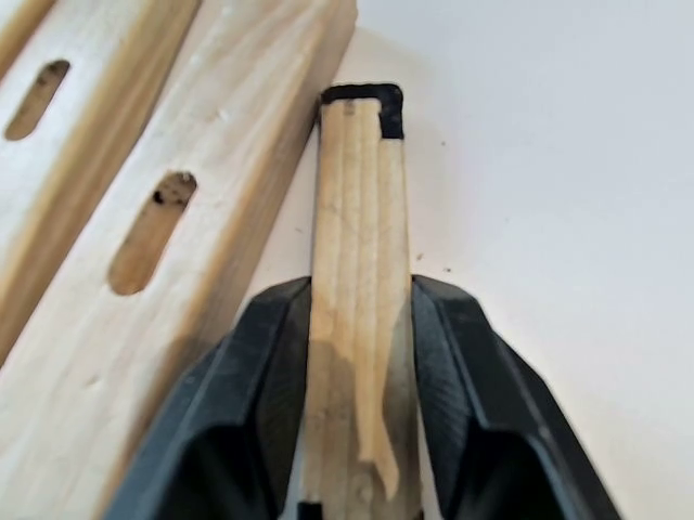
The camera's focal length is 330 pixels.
> Which is at a greater distance from the camera, the surface at (473, 226) or the surface at (425, 356)? Format: JSON
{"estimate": "surface at (473, 226)"}
> What is the depth value of the surface at (231, 277) in inches? A rough figure will do. Format: JSON
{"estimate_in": 4}
> What depth would a depth sensor at the camera report for the surface at (123, 243) in inches? A rough figure will do. Format: JSON
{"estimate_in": 3}
> Can you tell how far the surface at (73, 454) is from the camera in inches? A rough figure will do. Format: JSON
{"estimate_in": 3}
> Depth estimate for the surface at (15, 236), please. In inches, please. A rough figure will do. Format: JSON
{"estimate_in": 3}
